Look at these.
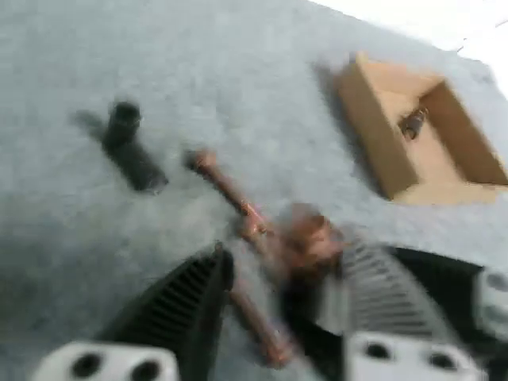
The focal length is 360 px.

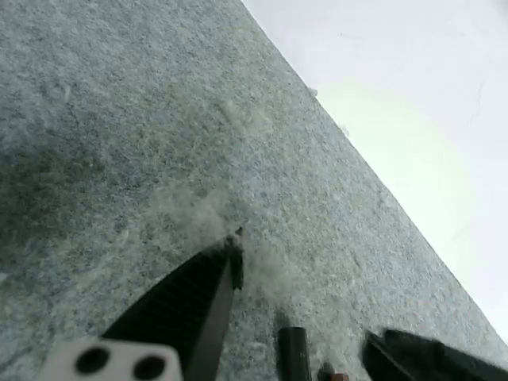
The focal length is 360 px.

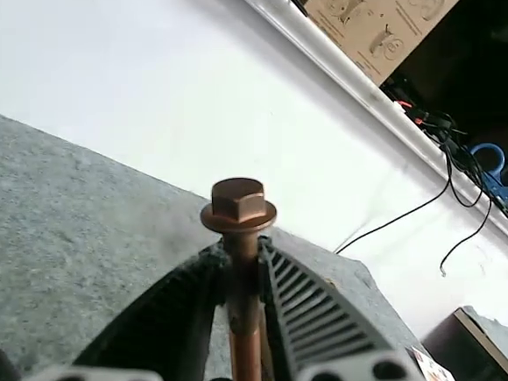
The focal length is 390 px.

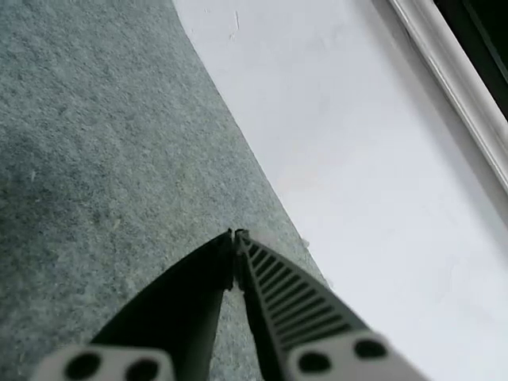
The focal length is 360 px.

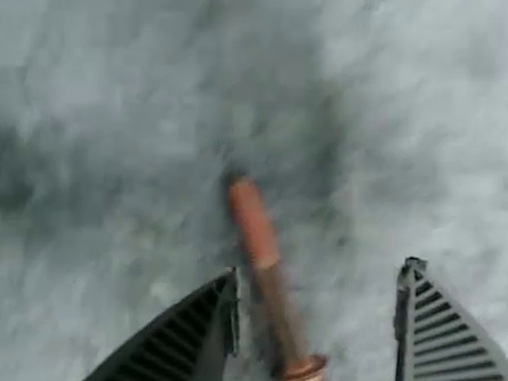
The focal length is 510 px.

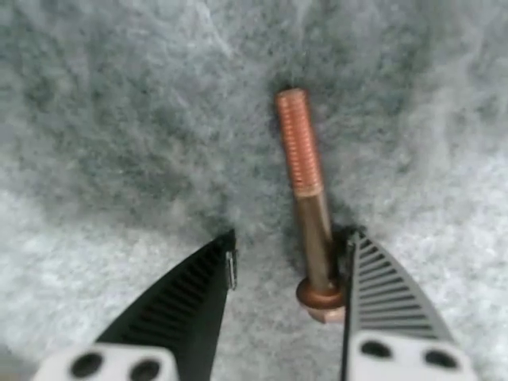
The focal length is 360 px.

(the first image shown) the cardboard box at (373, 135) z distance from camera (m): 0.320
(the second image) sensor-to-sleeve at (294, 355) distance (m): 0.223
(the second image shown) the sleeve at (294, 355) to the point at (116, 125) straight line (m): 0.179
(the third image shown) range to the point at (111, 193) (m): 0.413
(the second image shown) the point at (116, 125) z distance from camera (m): 0.218
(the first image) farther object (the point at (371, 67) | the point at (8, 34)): point at (371, 67)
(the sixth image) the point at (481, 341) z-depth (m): 0.136
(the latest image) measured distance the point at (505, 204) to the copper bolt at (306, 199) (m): 0.063
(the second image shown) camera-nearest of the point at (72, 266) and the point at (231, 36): point at (72, 266)
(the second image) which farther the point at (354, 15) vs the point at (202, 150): point at (354, 15)
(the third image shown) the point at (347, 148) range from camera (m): 0.602
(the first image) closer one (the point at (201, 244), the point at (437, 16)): point at (201, 244)
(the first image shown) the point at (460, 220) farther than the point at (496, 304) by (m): 0.233
